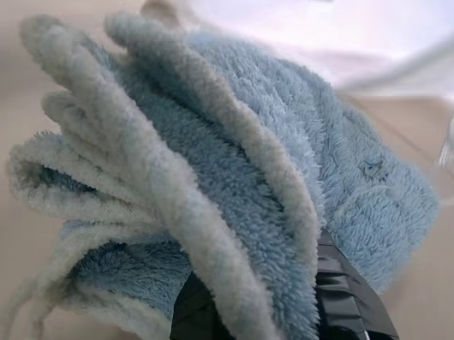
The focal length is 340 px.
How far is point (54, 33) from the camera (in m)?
0.058
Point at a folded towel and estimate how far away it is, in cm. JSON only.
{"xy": [212, 158], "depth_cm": 6.0}
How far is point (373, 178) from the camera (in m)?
0.104
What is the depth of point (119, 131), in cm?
5.7
